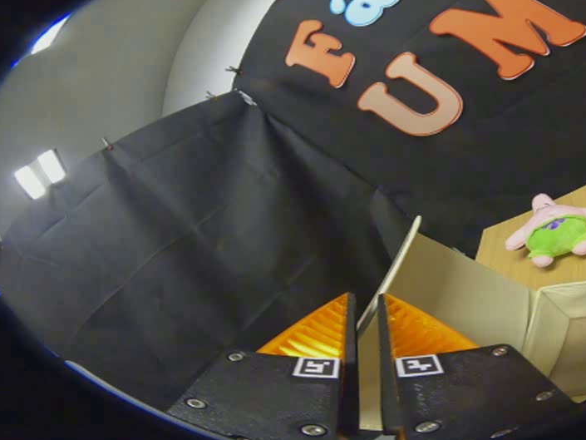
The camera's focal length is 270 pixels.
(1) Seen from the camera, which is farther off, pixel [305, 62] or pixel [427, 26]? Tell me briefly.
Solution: It would be pixel [305, 62].
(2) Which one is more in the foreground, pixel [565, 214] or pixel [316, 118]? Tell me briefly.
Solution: It's pixel [565, 214].
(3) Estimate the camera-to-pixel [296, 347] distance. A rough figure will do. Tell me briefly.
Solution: Estimated at 10cm.
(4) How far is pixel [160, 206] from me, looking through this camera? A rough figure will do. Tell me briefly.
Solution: About 75cm.
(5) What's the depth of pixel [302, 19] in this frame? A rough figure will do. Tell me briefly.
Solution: 67cm, roughly.
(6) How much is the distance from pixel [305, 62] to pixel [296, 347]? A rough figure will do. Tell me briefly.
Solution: Somewhere around 97cm.
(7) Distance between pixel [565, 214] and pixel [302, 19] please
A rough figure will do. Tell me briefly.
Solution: My estimate is 98cm.
